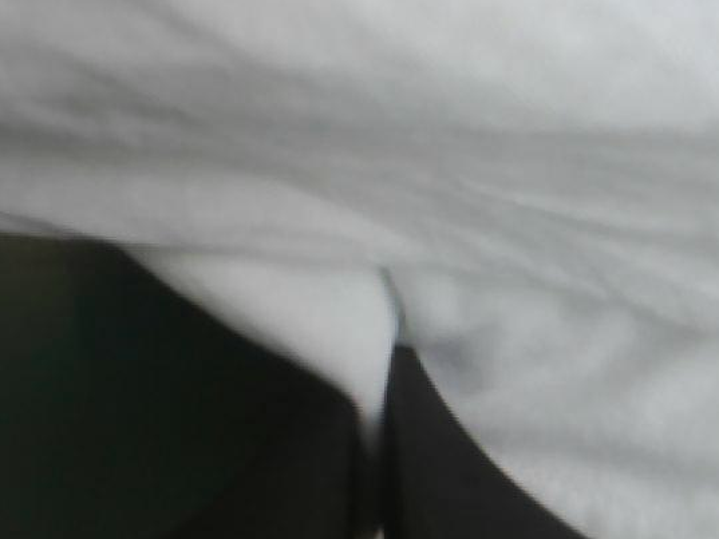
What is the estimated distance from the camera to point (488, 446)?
0.116 meters

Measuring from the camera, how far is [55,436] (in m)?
0.113

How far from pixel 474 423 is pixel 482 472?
3.6 centimetres

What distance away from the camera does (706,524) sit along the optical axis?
0.119 m

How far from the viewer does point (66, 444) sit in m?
0.114

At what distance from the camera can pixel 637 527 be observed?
11.8cm

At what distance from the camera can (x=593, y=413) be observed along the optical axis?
11.2cm

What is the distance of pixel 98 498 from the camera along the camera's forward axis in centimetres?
11.8

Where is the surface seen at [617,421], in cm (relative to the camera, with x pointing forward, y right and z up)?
(11.2, 4.3, -2.5)

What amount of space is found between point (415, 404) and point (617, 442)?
0.135ft

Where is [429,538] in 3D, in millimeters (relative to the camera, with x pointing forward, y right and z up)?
(66, 7, -26)

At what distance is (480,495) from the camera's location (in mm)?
74

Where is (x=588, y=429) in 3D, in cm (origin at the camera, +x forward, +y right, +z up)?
(11.3, 3.8, -2.7)

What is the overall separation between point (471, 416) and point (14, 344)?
7.4 centimetres

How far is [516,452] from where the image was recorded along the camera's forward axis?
117 mm

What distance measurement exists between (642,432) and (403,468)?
0.053 meters

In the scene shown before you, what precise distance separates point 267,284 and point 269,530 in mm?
40

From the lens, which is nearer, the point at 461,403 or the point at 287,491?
the point at 287,491

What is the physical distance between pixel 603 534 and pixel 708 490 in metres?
0.020

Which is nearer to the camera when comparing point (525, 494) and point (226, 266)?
point (525, 494)

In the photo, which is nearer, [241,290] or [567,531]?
[567,531]
